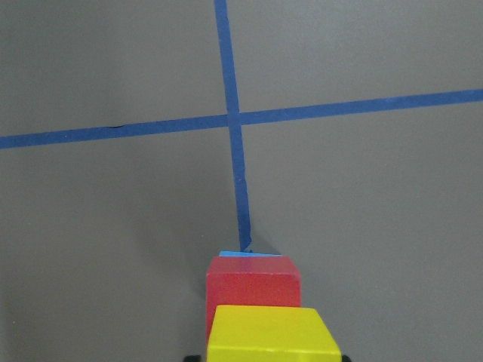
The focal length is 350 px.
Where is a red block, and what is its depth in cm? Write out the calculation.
Location: (238, 280)
Endpoints: (207, 298), (300, 298)
Apparent span = 300 - 207 = 93 px
Actual span ≈ 4.9 cm
Distance = focal length × actual span / apparent span = 350 × 4.9 / 93 = 18.4 cm
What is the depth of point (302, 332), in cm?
14.7
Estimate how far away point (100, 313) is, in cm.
28.0
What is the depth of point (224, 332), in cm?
14.5
